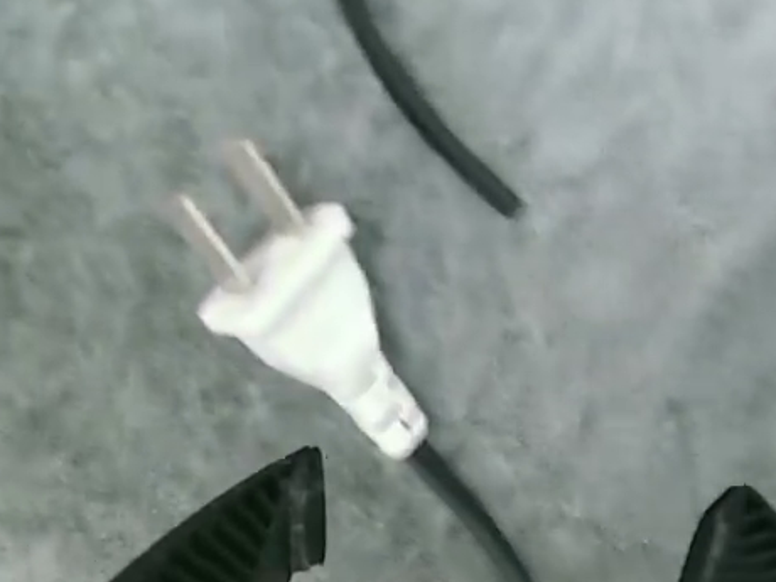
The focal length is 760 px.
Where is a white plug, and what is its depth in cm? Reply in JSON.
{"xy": [296, 304], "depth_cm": 11.4}
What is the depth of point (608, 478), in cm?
14.0
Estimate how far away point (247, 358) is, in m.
0.127
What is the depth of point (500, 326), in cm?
12.4
